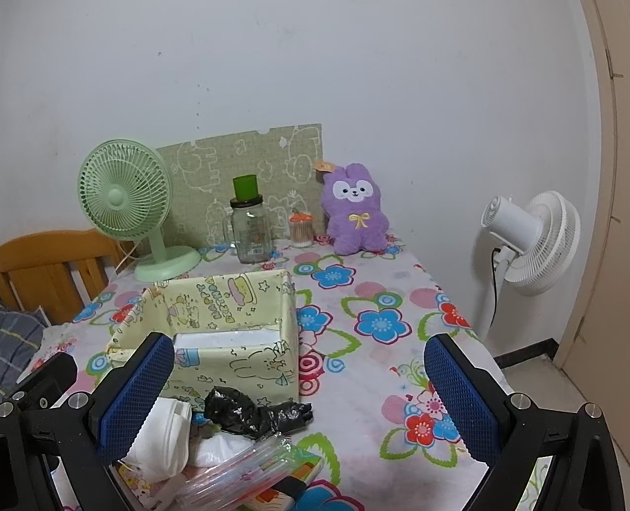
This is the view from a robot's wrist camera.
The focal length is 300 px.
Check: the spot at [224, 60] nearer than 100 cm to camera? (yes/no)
Yes
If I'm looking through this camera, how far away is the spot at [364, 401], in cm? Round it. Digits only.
30
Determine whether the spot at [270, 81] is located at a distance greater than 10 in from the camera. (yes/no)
Yes
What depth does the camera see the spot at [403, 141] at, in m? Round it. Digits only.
0.71
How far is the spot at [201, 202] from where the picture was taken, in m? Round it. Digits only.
0.74
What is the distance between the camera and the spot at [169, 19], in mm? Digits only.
528
